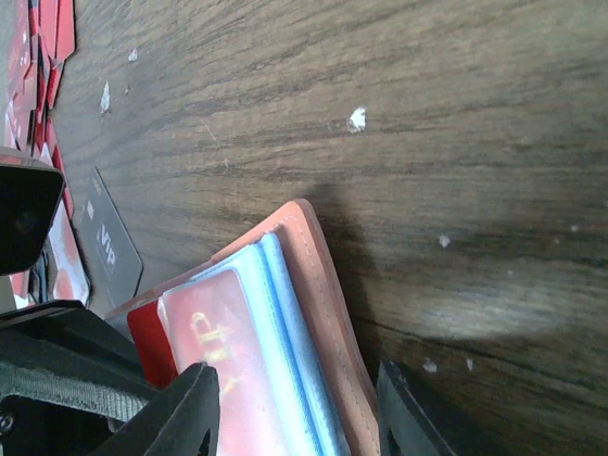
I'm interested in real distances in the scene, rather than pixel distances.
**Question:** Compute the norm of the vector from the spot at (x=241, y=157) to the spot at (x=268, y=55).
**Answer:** 3.2 cm

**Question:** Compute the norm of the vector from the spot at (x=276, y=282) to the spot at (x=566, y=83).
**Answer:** 7.2 cm

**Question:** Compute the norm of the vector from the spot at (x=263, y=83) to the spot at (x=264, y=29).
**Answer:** 1.5 cm

